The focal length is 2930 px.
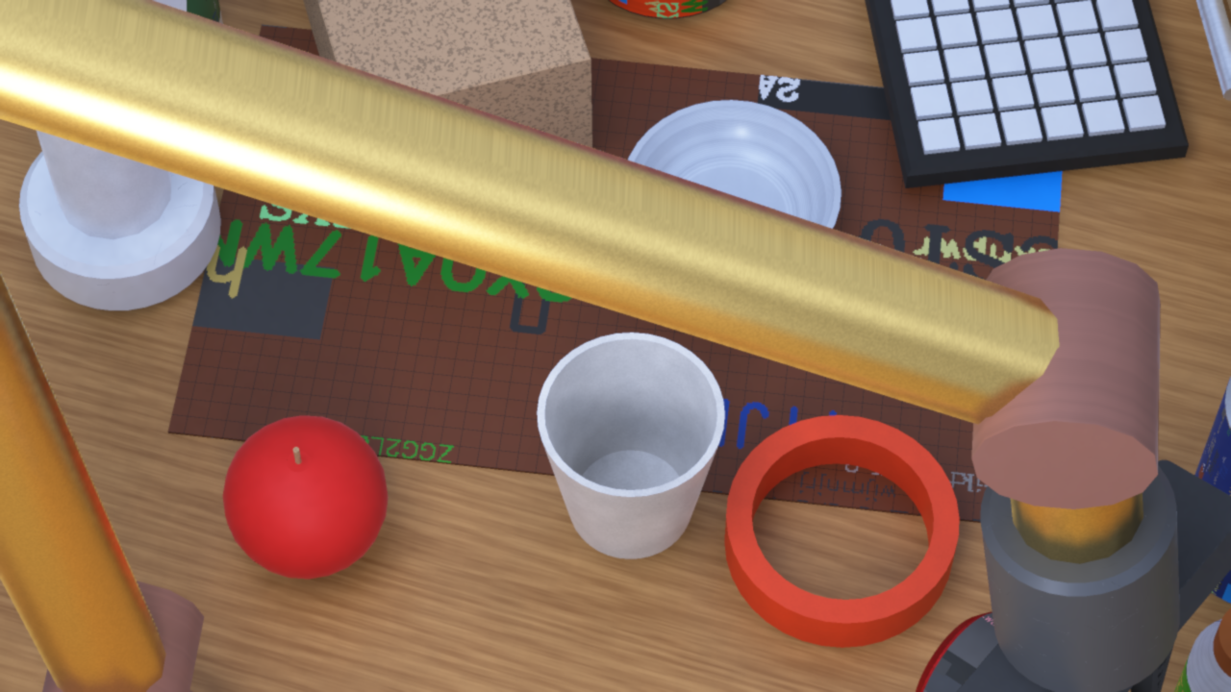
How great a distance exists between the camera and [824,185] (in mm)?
1315

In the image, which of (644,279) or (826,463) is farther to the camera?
(826,463)

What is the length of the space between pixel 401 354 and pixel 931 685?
33.0 centimetres

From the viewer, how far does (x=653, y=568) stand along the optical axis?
48.83 inches

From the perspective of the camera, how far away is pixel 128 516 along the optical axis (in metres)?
1.253

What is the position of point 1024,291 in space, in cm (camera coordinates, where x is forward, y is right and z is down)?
(85.9, 12.0, -1.6)

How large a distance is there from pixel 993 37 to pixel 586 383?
28.3 cm

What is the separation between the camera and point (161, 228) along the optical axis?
128.4cm

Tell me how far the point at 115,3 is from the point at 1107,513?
0.344 m

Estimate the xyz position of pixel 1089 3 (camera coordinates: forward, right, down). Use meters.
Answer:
(1.367, 0.221, -0.160)

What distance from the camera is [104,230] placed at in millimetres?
1275

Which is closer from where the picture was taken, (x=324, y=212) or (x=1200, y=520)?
(x=324, y=212)

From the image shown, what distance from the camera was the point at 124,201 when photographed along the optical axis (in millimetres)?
1259

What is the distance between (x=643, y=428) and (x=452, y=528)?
92mm

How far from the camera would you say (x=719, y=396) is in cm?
119.0

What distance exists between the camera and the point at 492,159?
77.3cm

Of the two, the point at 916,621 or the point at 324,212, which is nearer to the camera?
the point at 324,212
